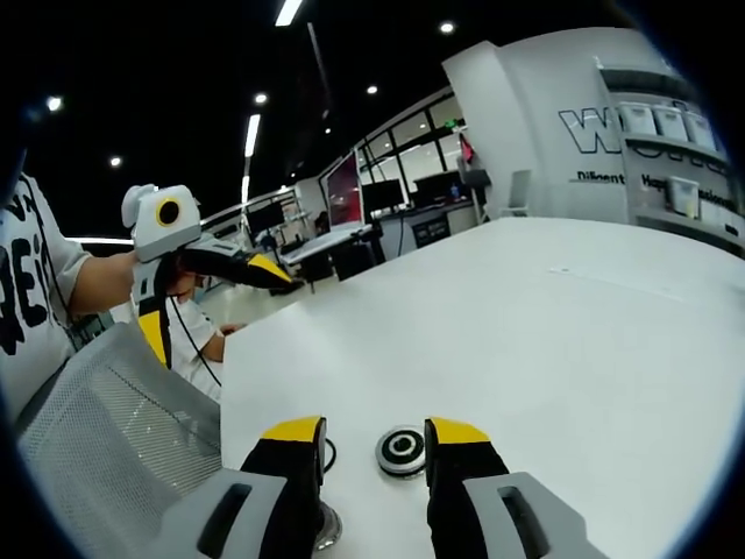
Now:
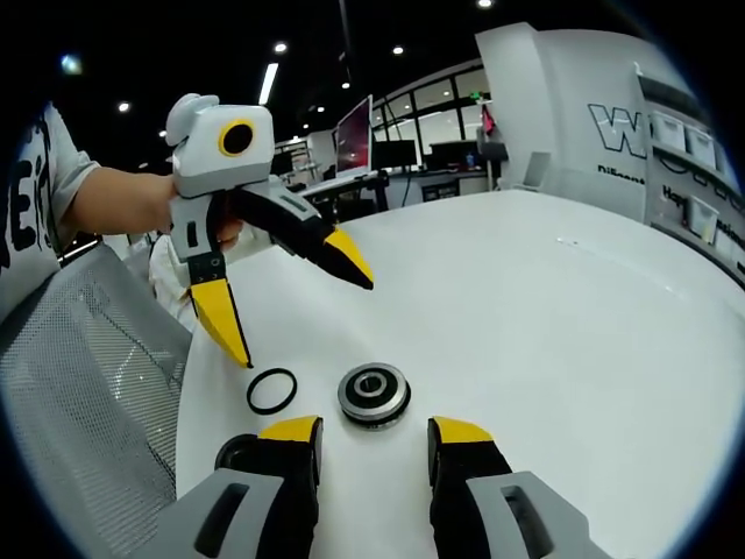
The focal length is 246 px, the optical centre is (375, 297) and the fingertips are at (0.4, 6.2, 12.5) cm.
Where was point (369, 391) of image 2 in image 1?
[401, 450]
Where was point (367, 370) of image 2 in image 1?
[398, 433]
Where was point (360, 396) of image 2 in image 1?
[393, 454]
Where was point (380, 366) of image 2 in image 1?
[408, 428]
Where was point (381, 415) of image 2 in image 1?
[409, 469]
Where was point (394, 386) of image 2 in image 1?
[420, 446]
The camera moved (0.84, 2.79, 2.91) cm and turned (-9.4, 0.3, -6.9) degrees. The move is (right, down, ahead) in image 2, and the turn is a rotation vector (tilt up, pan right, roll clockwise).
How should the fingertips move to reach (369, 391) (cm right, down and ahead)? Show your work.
Match in image 1: (401, 450)
Lens distortion: too large to triangulate
Estimated depth ≈ 13.6 cm
Right of the camera ≈ -0.3 cm
Down from the camera ≈ 5.5 cm
Offset = (right, down, depth) − fingertips = (-0.3, 5.5, 13.6) − (0.4, 6.2, 12.5) = (-0.7, -0.7, 1.1) cm
Would closing now pinch that exact spot? maybe
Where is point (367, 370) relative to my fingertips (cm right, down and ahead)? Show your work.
Match in image 1: (398, 433)
Lens distortion: too large to triangulate
Estimated depth ≈ 15.0 cm
Right of the camera = (x − centre x) × depth / focal length = (367 − 375) × 15.0 / 246 = -0.5 cm
Down from the camera = (y − centre y) × depth / focal length = (370 − 297) × 15.0 / 246 = 4.5 cm
Offset = (right, down, depth) − fingertips = (-0.5, 4.5, 15.0) − (0.4, 6.2, 12.5) = (-0.9, -1.7, 2.5) cm
Would closing now pinch that exact spot? no
